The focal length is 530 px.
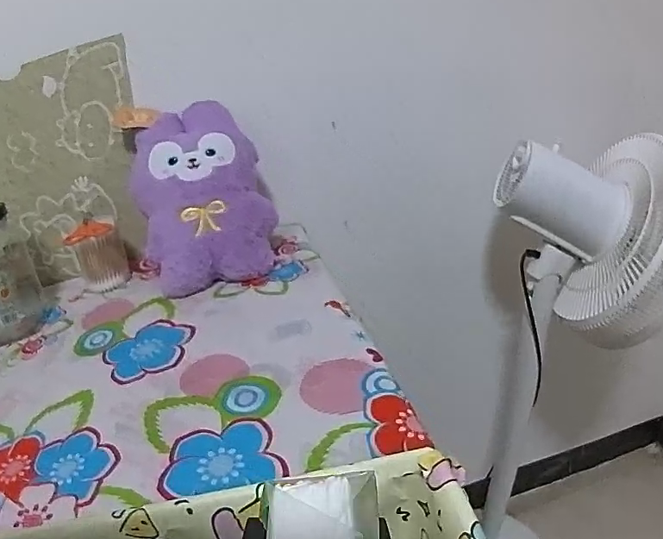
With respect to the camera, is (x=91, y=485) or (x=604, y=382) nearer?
(x=91, y=485)

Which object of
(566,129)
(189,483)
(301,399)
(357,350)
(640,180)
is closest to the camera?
(189,483)

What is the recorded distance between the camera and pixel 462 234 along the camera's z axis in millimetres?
771

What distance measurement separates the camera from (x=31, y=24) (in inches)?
20.13

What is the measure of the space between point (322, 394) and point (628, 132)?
725 mm

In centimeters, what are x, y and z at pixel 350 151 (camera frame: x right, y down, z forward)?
(2.5, -15.5, 68.3)

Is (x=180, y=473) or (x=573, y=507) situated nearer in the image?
(x=180, y=473)

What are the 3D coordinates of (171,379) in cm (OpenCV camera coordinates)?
(-12.6, 8.3, 39.8)

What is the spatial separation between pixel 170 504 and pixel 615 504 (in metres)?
1.22

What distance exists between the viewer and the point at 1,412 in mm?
383

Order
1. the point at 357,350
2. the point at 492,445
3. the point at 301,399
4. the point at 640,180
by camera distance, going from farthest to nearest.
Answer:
the point at 492,445
the point at 640,180
the point at 357,350
the point at 301,399

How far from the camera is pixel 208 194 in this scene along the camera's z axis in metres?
0.53

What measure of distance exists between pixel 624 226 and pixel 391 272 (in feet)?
1.09

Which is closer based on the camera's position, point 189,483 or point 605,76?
point 189,483

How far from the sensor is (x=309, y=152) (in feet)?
2.19

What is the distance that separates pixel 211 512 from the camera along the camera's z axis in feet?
0.51

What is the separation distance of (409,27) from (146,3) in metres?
0.32

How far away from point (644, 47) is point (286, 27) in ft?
1.87

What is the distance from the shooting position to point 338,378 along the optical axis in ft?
1.23

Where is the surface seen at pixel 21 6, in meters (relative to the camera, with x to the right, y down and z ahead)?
(-0.348, -0.338, 0.498)

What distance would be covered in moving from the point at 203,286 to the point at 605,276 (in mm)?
459

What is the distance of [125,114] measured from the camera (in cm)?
57.9

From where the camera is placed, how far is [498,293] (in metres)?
0.83
